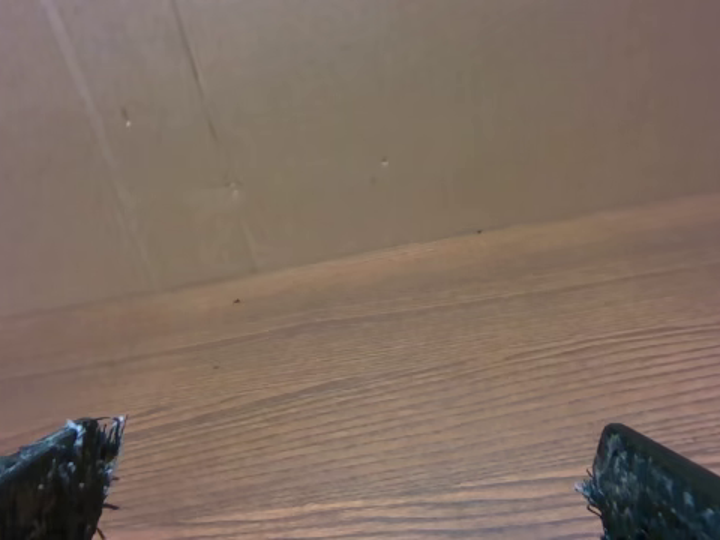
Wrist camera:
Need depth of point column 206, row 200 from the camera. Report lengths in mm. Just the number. 620
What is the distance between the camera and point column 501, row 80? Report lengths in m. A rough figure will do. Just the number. 0.55
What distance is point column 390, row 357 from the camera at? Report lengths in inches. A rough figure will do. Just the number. 17
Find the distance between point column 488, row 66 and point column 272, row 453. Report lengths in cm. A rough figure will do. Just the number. 46
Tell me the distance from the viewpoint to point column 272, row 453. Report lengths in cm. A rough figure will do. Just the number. 35
